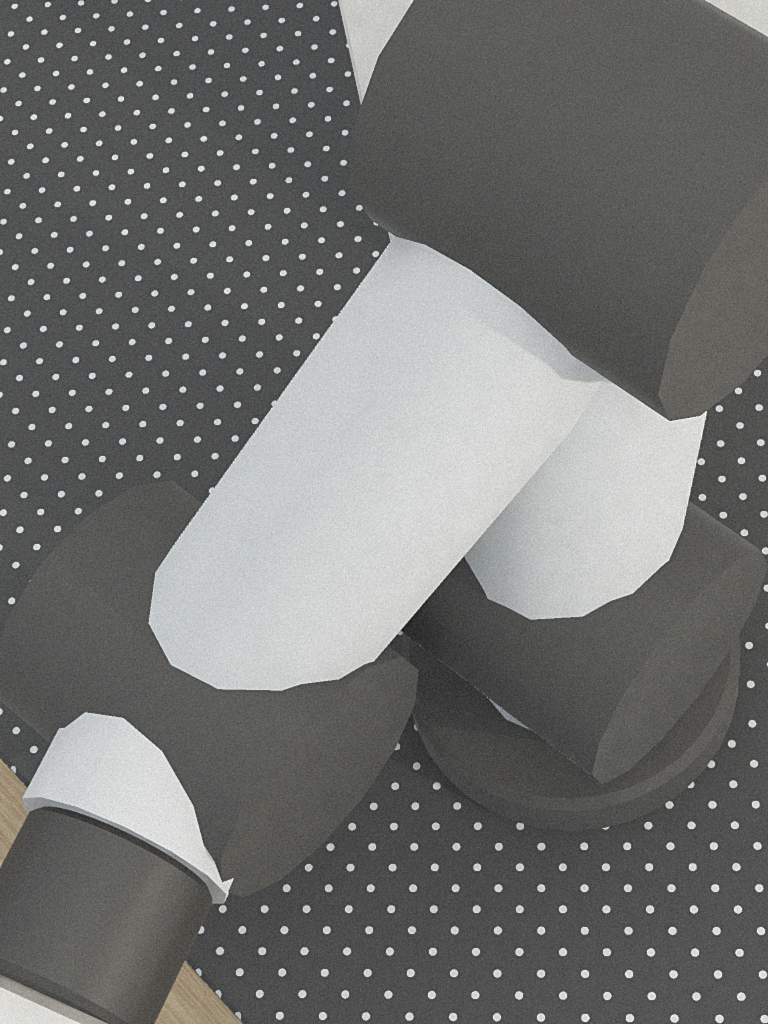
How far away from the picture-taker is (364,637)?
746 millimetres

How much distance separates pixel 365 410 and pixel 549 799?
0.854 ft

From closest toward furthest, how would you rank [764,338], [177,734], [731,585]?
[764,338] → [177,734] → [731,585]

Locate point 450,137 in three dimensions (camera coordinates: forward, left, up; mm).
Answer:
(619, -19, 107)

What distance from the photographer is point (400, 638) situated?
0.958 metres

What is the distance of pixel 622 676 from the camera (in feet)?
2.572

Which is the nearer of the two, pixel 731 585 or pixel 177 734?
pixel 177 734

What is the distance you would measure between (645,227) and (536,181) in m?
0.036

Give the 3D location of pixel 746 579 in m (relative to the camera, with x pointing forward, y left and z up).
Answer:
(0.829, -0.138, -0.026)

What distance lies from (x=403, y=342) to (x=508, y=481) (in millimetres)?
62

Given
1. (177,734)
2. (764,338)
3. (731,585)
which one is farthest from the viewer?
(731,585)

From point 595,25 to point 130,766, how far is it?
1.024ft

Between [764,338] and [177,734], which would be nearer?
[764,338]

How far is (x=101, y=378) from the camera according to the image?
1034mm

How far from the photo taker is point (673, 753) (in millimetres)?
884

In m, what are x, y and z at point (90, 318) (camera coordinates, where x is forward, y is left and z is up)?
(1.049, 0.142, 0.093)

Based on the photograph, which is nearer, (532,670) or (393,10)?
(532,670)

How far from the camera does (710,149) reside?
0.587m

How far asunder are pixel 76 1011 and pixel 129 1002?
0.74 inches

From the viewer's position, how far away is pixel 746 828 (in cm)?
90.3

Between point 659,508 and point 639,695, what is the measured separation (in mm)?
87

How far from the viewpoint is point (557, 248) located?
23.98 inches

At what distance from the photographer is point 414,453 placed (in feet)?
2.234
